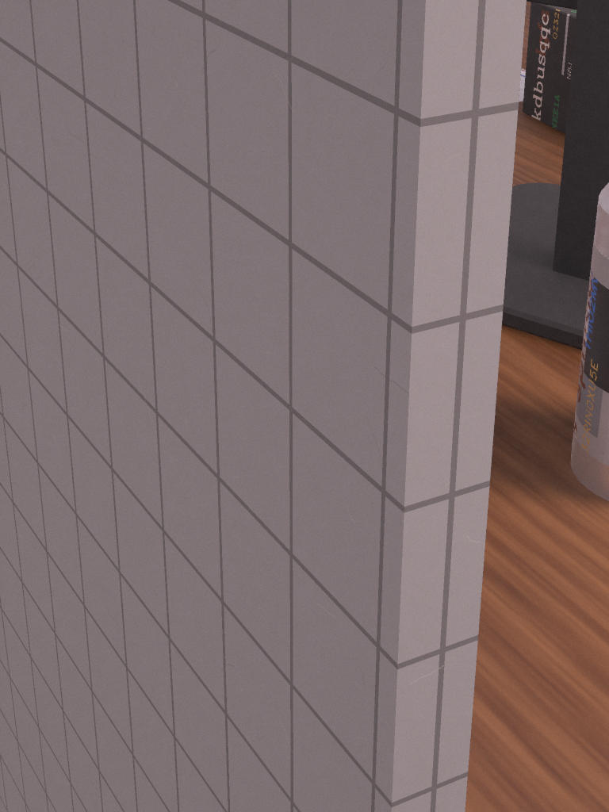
range to point column 359, row 113: 25.4 cm
measured depth of point column 175, row 590: 40.7 cm
point column 595, row 166 depth estimate: 68.7 cm
front-most of point column 550, row 308, point column 566, row 74: Point column 550, row 308
point column 304, row 75 depth: 26.9 cm
